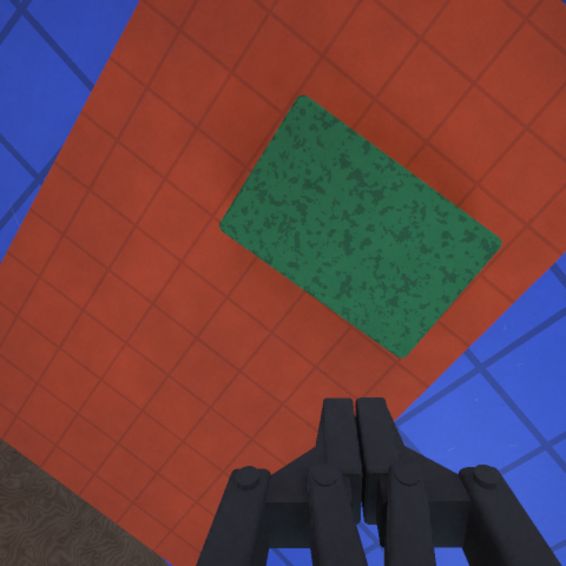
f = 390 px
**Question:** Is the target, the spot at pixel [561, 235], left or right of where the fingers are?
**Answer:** Right.

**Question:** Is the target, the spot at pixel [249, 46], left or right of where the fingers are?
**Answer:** Left.

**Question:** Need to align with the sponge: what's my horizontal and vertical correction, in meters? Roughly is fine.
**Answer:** Right: 0.01 m, up: 0.03 m.

